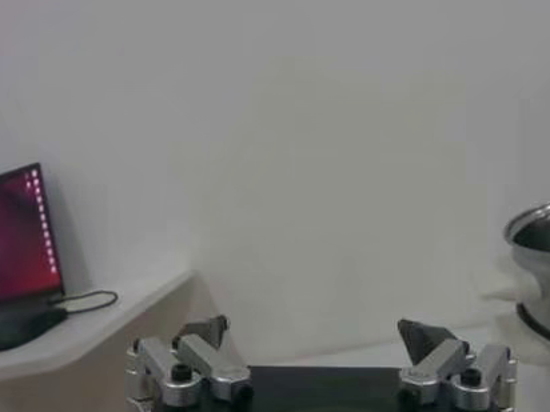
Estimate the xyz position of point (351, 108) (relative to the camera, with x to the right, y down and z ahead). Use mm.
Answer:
(124, -156, 706)

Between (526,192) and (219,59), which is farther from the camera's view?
(219,59)

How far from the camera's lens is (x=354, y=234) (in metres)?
0.731

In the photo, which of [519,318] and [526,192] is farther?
[526,192]

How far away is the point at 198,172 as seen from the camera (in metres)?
0.786

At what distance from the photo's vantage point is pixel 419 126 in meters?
0.682

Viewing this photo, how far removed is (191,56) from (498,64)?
492 mm

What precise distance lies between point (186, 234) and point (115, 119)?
0.800 ft

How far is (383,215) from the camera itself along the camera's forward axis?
0.714 m

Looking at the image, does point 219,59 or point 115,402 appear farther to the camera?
point 115,402

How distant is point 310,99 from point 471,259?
368mm

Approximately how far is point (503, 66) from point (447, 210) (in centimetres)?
23.0

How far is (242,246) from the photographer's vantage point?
2.572 ft

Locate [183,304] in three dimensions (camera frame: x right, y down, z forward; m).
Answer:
(-0.171, 0.185, 0.828)

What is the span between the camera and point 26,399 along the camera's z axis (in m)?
0.944

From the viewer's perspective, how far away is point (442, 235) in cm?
69.5

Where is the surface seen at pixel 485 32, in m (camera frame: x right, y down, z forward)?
(0.313, -0.258, 0.641)

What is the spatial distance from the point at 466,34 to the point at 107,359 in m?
0.871

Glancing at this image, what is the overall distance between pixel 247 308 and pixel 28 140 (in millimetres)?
528

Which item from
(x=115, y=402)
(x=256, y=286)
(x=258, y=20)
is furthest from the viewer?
(x=115, y=402)

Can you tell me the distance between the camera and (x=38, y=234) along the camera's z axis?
0.847 metres

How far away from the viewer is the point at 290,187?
2.456ft

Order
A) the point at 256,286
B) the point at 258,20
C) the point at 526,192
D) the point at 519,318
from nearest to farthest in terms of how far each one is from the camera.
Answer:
1. the point at 519,318
2. the point at 526,192
3. the point at 258,20
4. the point at 256,286
